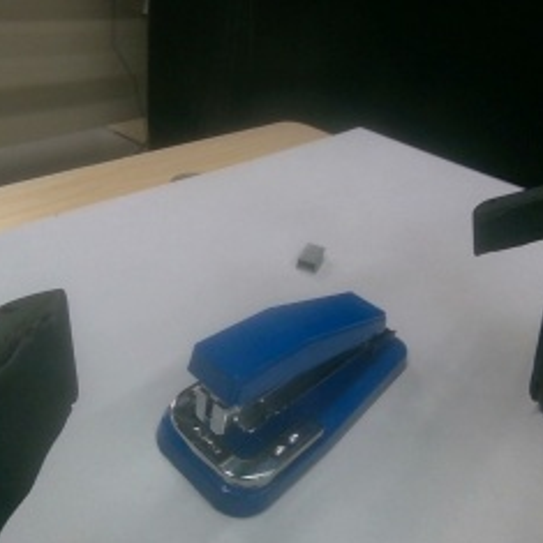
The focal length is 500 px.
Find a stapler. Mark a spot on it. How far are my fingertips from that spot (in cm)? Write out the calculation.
Where the fingertips would meet: at (297, 306), depth ≈ 11.2 cm
Stapler: at (294, 370), depth ≈ 19.2 cm
Ahead = object depth − fingertip depth = 19.2 − 11.2 = 8.0 cm
Right of the fingertips ≈ 0.6 cm
Down from the fingertips ≈ 3.0 cm
Total distance = √(ahead² + right² + down²) = √(8.0² + 0.6² + 3.0²) = 8.6 cm
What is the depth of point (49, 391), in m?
0.075
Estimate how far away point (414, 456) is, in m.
0.219
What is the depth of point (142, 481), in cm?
19.2
